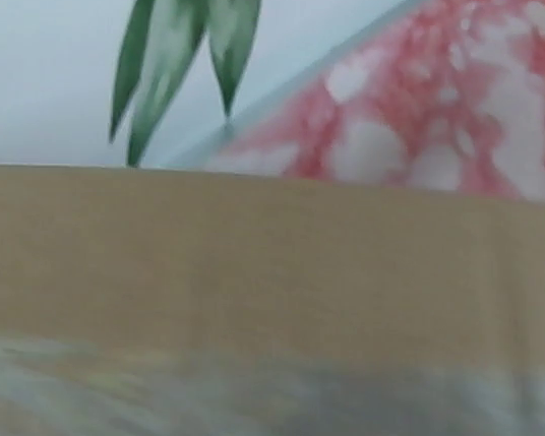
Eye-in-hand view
What distance is pixel <260, 207> from the camera at?
Answer: About 137 mm.
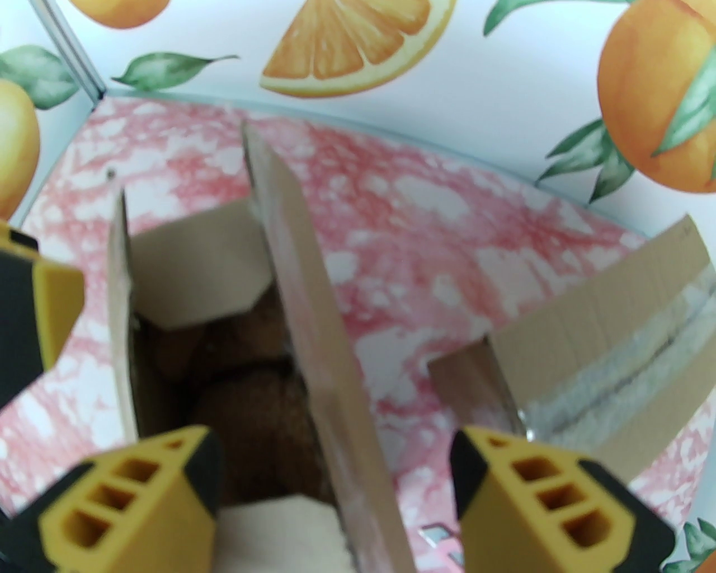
What distance is pixel <547, 373> from the camera at?
Answer: About 159 mm.
